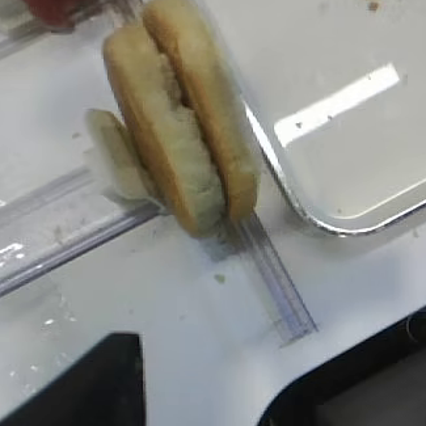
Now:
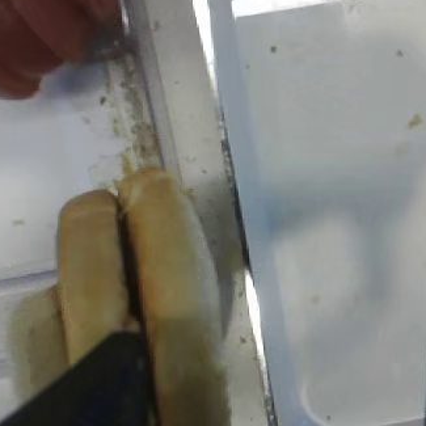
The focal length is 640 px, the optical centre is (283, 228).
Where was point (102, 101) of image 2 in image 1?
hidden
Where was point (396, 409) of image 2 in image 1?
[388, 191]
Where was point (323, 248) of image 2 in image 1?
[292, 89]
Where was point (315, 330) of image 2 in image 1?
[307, 149]
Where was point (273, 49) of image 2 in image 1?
out of view
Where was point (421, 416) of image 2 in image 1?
[408, 191]
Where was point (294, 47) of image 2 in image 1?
out of view
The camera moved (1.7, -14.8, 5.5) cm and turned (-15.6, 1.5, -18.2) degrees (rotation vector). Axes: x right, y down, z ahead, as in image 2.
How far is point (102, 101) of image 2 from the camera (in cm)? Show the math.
Same point in image 1: hidden, so can't triangulate
Depth by eye ≈ 21.2 cm
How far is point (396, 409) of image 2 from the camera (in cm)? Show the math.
Same point in image 1: (388, 191)
Lens distortion: small
With the camera's turn undone = (388, 191) rotated by (15.6, -1.5, 18.2) degrees = (410, 47)
Parallax in y = 47 − 409 = -362 px
Pixels from centre = 47 − 228 = -181 px
Depth = (focal length × move down − pixels from centre × move ahead) / parallax = (640 × (-14.8) − (-181) × 5.5) / (-362) = (-9472 − (-995.5)) / (-362) = -8476.5 / (-362) = 23.4 cm
